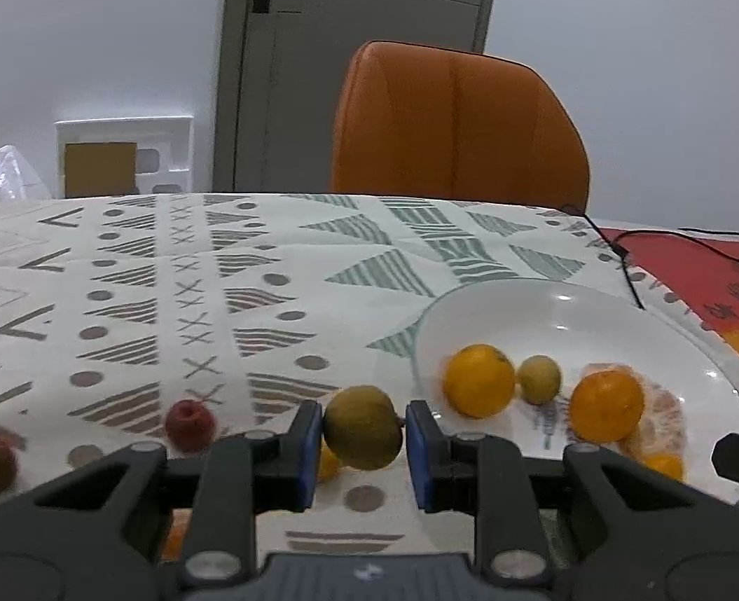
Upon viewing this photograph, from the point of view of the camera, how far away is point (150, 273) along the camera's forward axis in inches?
14.17

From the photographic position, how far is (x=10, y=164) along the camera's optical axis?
4.199 feet

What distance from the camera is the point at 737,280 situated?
1.807 ft

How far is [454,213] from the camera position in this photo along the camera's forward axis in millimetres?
547

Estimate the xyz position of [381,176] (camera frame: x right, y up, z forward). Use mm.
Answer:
(17, 178, 736)

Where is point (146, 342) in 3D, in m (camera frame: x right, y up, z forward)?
(-0.132, -0.025, 0.289)

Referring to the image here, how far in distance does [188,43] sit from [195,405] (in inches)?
61.14

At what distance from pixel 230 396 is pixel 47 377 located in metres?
0.105

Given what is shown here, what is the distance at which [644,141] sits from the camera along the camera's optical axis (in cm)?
107.1

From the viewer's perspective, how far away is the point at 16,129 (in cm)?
137.7

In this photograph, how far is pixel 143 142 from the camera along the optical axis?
1.528m

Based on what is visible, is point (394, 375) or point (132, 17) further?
point (132, 17)

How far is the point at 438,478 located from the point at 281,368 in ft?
0.652

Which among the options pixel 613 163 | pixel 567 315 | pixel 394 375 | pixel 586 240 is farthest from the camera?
pixel 613 163

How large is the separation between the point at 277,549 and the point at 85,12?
66.68 inches

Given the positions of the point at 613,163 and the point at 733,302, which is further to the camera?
the point at 613,163

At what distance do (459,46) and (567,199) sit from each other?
1.090 m

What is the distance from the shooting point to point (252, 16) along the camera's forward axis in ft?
4.740

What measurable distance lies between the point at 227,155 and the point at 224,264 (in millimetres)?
1409

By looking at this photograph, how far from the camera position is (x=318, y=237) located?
0.440 meters

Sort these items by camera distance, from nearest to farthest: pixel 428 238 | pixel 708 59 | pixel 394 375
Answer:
pixel 394 375, pixel 428 238, pixel 708 59

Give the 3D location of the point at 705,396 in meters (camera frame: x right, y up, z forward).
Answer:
(0.214, -0.062, 0.279)

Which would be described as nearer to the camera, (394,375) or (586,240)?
(394,375)
